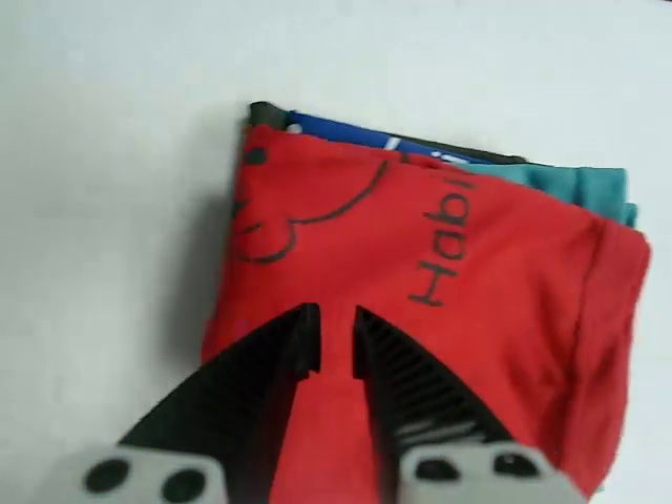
Estimate the distance from the camera to the red shirt at x=420, y=273.
Options: 18.7 cm | 3.9 cm | 6.5 cm | 11.1 cm
-> 18.7 cm
Estimate the distance from the camera to the spot at x=177, y=324.
Options: 85.1 cm | 22.9 cm | 35.5 cm | 54.9 cm
-> 22.9 cm
Estimate the distance from the camera to the spot at x=312, y=211.
Options: 18.5 cm | 9.4 cm
-> 18.5 cm
Estimate the distance from the camera to the spot at x=299, y=17.
Options: 25.7 cm | 13.7 cm
-> 25.7 cm
